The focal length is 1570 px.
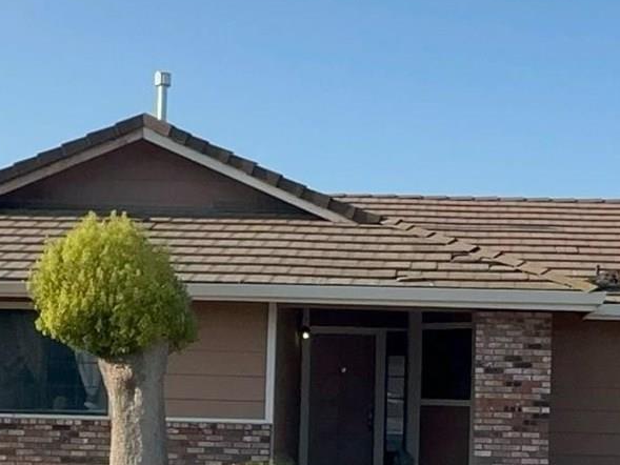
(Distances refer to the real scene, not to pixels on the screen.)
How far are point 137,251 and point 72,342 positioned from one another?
93cm

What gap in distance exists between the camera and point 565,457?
659 inches

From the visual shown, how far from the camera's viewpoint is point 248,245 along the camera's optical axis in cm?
1632

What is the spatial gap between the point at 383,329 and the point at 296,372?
1.23m

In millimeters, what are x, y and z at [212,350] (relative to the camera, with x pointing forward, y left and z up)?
(15840, 955, -1192)

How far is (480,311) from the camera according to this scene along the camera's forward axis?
50.8 ft

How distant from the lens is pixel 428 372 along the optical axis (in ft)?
58.4

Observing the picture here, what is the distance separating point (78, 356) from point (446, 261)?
3.83 metres

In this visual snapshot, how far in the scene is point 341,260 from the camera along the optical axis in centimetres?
1584

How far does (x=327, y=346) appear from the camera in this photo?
739 inches

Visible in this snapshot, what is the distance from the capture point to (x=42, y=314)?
13067mm

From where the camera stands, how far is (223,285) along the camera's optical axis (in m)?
15.3

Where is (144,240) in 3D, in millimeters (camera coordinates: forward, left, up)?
(13105, 1335, -72)

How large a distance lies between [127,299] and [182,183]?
5.32m

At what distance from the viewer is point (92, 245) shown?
12.9 meters

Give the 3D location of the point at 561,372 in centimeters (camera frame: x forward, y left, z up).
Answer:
(1693, -276, -154)
